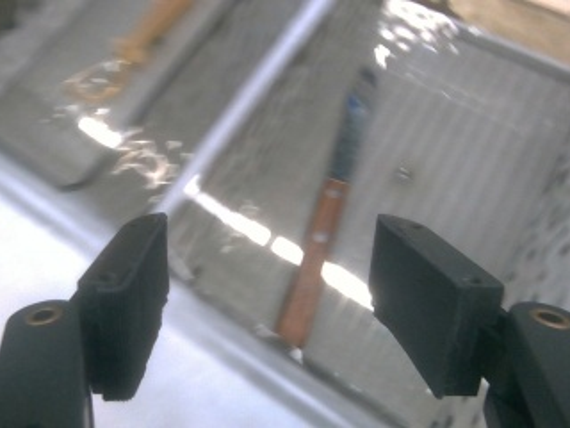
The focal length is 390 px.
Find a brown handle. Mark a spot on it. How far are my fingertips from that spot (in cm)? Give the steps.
Where the fingertips would meet: at (265, 236), depth ≈ 11.2 cm
Brown handle: at (305, 293), depth ≈ 21.9 cm
Ahead = object depth - fingertip depth = 21.9 - 11.2 = 10.7 cm
Right of the fingertips ≈ 3.1 cm
Down from the fingertips ≈ 3.8 cm
Straight-line distance = sqrt(ahead^2 + right^2 + down^2) = sqrt(10.7^2 + 3.1^2 + 3.8^2) = 11.8 cm
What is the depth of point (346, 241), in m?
0.227
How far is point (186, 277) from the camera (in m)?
0.226
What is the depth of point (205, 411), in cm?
20.4
